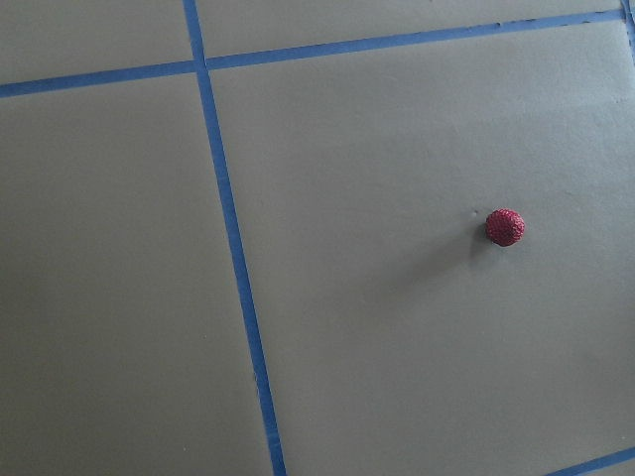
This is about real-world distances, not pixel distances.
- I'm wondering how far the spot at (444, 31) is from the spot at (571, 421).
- 358 mm
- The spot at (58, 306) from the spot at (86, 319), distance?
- 23 mm
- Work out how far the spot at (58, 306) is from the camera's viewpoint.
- 342 mm
